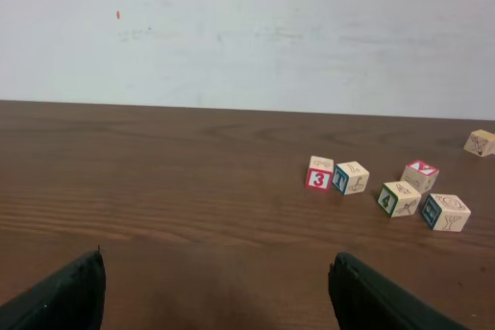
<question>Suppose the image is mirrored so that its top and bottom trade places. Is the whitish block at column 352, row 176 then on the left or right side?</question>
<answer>right</answer>
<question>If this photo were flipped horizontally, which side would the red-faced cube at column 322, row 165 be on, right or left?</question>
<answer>left</answer>
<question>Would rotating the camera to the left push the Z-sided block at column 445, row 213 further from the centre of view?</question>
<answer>yes</answer>
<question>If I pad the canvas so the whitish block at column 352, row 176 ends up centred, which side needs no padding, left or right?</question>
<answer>left</answer>
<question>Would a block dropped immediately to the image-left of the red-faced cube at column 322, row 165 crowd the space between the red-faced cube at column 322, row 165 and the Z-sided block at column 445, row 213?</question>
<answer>no</answer>
